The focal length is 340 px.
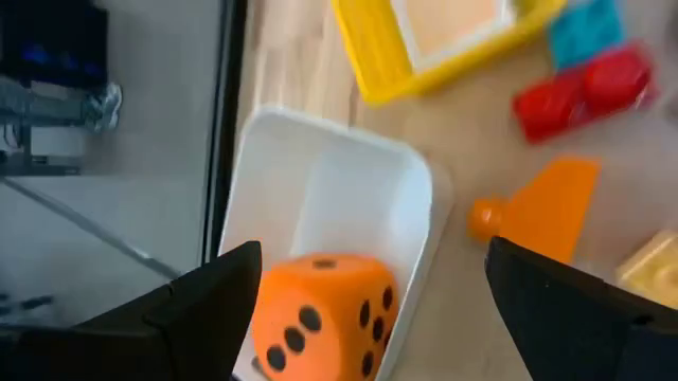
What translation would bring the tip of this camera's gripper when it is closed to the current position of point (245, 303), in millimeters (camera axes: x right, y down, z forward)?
(-36, 11, -17)

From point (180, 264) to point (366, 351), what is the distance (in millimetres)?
1799

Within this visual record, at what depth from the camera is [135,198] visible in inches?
77.95

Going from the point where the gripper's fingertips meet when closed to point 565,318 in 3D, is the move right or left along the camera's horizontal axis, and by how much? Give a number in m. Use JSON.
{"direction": "right", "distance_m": 0.037}

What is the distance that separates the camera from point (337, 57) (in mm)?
290

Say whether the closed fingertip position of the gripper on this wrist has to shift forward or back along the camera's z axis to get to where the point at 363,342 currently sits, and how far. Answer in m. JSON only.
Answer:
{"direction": "forward", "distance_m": 0.103}

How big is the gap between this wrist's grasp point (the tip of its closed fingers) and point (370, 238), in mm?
167

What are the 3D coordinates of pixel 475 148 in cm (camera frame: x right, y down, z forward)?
(9.1, -3.1, 23.5)

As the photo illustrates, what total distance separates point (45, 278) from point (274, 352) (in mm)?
3441

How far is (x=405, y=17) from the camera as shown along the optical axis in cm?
23.4

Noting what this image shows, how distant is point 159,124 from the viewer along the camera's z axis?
1.810 meters

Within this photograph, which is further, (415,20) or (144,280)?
(144,280)

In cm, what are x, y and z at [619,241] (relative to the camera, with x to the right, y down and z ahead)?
(16.0, 2.8, 19.6)

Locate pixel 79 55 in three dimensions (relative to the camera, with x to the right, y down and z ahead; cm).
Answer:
(-146.8, -77.8, 190.3)

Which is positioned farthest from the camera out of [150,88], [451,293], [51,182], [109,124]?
[51,182]

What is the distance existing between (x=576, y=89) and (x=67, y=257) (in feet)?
10.448

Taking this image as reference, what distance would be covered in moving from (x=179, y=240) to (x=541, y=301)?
1923mm

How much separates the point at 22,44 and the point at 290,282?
230.1 cm

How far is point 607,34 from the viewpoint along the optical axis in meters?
0.178

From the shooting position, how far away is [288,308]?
215mm

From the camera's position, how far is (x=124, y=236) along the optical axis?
6.754 feet

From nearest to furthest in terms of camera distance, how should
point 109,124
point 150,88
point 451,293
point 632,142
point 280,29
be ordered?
1. point 632,142
2. point 451,293
3. point 280,29
4. point 150,88
5. point 109,124

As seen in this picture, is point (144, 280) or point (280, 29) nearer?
point (280, 29)

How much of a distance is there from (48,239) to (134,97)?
5.246ft

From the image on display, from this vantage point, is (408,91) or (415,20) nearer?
(408,91)

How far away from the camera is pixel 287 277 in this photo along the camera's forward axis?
22.1 cm

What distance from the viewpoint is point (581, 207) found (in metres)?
0.178
